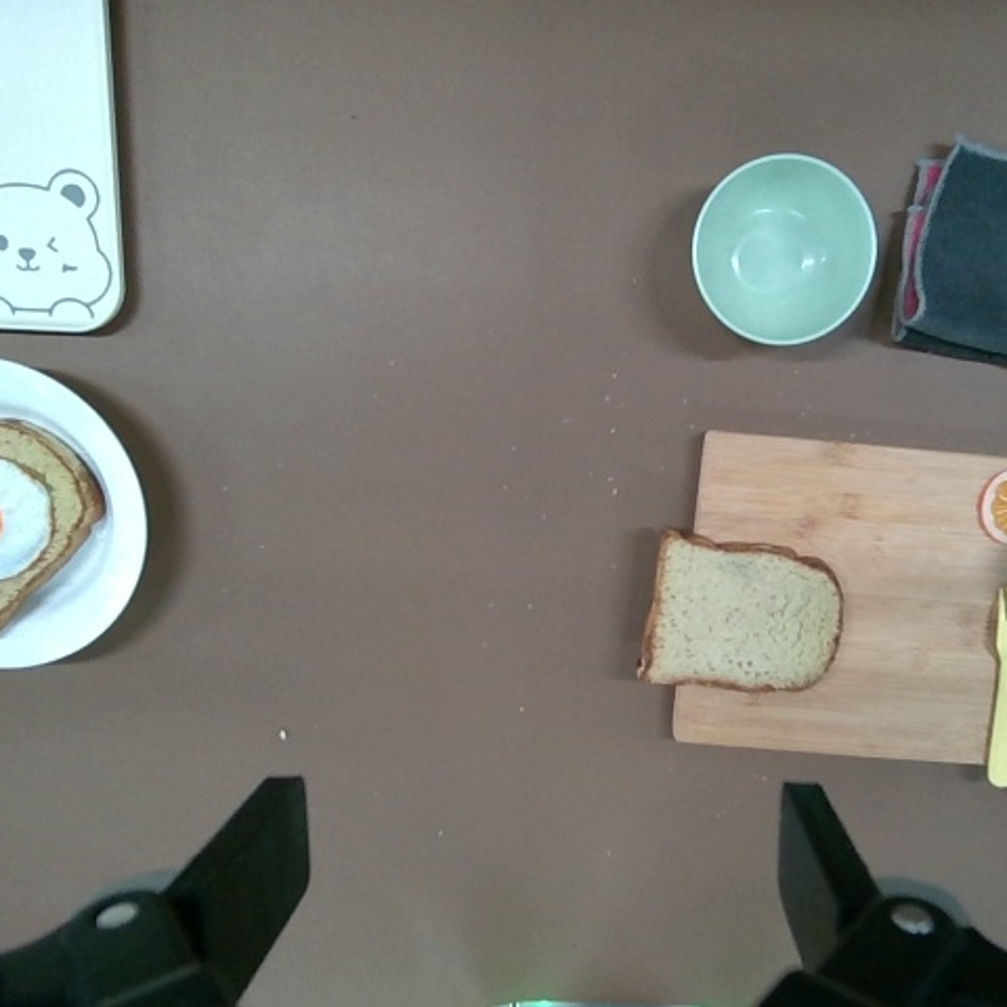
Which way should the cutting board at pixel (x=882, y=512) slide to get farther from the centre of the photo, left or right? right
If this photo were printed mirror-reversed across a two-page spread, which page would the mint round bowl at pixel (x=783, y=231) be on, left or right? left
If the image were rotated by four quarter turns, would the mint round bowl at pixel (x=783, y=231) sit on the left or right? right
